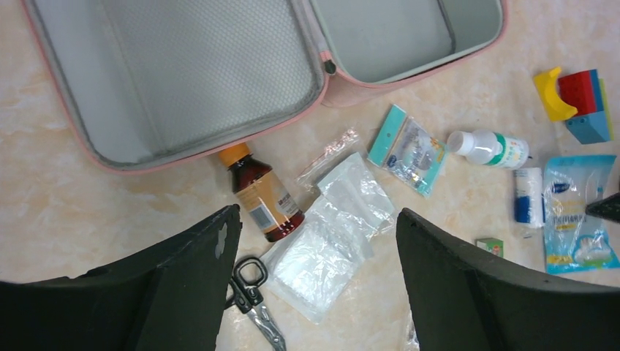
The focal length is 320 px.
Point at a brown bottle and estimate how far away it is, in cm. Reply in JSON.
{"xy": [259, 193], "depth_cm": 28.9}
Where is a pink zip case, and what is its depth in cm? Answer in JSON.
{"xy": [350, 91], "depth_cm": 30.2}
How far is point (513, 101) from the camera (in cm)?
45.8
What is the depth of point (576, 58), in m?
0.507
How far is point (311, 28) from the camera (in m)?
0.269
